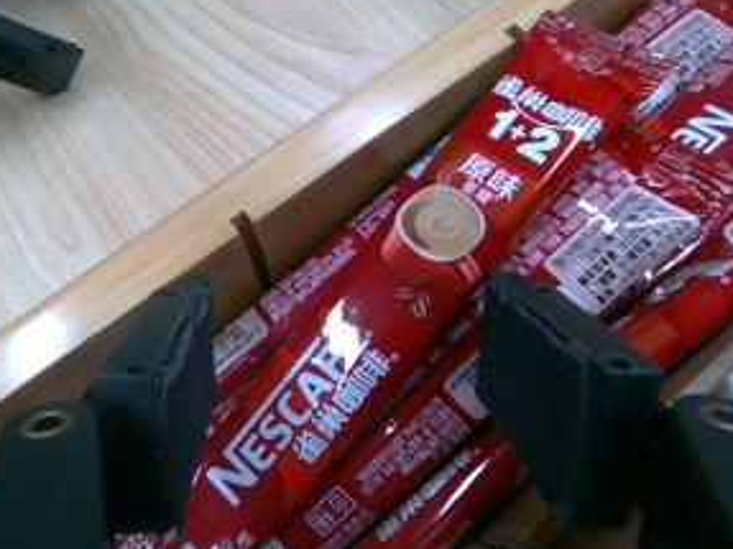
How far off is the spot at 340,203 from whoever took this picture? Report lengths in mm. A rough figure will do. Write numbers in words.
one hundred sixteen millimetres
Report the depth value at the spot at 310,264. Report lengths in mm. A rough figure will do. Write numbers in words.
one hundred fifteen millimetres
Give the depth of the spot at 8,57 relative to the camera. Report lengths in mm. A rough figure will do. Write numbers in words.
one hundred seventy-nine millimetres
